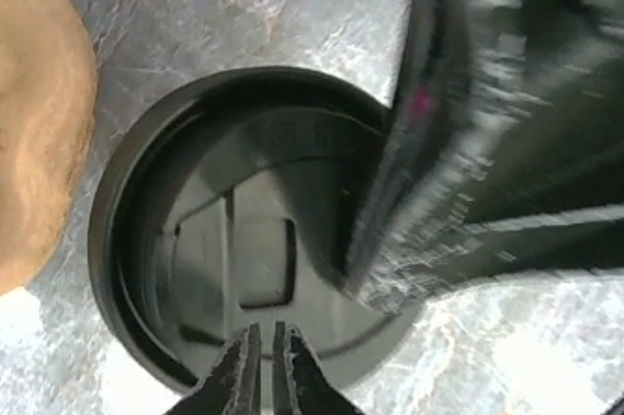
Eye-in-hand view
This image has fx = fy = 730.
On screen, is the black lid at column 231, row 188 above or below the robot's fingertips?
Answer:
In the shot, the black lid at column 231, row 188 is above the robot's fingertips.
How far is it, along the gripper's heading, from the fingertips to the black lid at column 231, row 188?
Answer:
Measured along the approach axis, the fingertips are short of the black lid at column 231, row 188 by 0.03 meters.
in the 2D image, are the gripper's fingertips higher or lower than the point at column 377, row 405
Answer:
The gripper's fingertips are higher in the 2D image.
